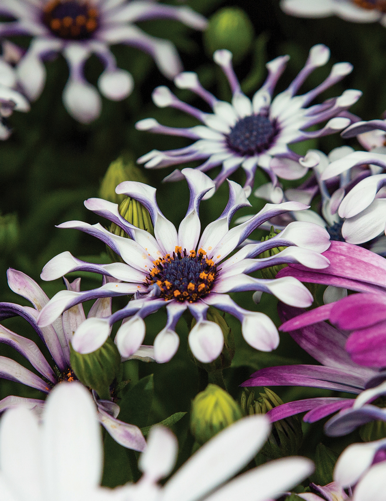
### What depth would a depth sensor at the camera report for the spot at pixel <281, 125>, in mm? Tell me briefly.
That's 207 mm.

### what depth is the flower disc florets at <183, 275> at
Give it in mm. Tell me briefly.
I'd say 163 mm.

### What's the camera depth reading for the magenta petal at <307, 407>, in mm? Tell me briefly.
150 mm from the camera.

### What's the as-the-crow-flies distance from the flower disc florets at <183, 275> to the pale lavender petal at <307, 377>, in mm? Tell me briefly.
About 30 mm.

### Depth of the purple daisy flower at <184, 271> minus depth of the spot at pixel <23, 423>, in mm? Tell me briefly.
Estimated 39 mm.

### Estimate the distance from the camera to the bud with green scales at <280, 428>. Give it in mm. Tell me briefly.
Somewhere near 155 mm.

### Depth reading at the pale lavender petal at <307, 377>, in mm? Tell me briefly.
Looks like 153 mm.

